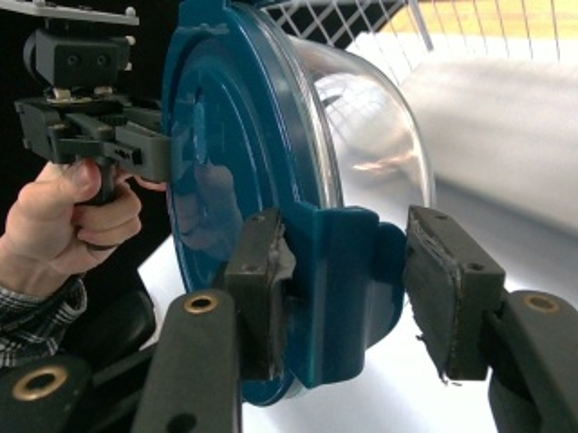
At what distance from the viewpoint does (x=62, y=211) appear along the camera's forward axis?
0.843 feet

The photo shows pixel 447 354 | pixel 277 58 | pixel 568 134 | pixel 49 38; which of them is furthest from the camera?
pixel 568 134

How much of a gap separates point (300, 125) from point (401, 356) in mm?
248

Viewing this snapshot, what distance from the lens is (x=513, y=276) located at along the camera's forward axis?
10.85 inches

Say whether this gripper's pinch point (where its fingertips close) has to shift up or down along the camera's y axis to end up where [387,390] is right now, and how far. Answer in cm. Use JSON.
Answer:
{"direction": "down", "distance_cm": 12.1}

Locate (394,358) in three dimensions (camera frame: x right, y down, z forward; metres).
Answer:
(0.081, 0.108, 0.294)

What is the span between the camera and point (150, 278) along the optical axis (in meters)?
0.546

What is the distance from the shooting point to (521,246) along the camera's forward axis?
285 mm

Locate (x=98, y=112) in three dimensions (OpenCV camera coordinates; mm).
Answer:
(-121, -66, 256)

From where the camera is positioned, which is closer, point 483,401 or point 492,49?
point 483,401

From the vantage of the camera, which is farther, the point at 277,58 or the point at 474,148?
the point at 474,148

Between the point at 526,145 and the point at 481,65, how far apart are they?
130 millimetres

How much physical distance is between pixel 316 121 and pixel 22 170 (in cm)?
117.4

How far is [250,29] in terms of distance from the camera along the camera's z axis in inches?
4.24

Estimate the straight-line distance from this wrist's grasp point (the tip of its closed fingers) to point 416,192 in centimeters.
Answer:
6.3

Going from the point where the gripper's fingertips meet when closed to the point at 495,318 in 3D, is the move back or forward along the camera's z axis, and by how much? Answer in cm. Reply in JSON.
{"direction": "back", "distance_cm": 4.3}

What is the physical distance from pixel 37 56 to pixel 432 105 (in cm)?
34.5

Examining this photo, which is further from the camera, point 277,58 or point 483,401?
point 483,401

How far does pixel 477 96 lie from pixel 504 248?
16.8 centimetres

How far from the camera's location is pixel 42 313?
1.077 feet

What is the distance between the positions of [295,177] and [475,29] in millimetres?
473

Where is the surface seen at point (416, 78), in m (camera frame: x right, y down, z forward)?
(0.149, -0.161, 0.449)

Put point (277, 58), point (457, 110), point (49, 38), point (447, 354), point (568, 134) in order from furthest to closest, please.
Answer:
point (457, 110) → point (568, 134) → point (49, 38) → point (277, 58) → point (447, 354)

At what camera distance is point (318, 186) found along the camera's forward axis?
0.093m

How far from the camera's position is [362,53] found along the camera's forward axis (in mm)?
570

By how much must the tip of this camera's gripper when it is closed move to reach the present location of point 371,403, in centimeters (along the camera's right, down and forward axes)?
(4.5, 13.1, 17.3)

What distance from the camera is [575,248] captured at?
0.261 metres
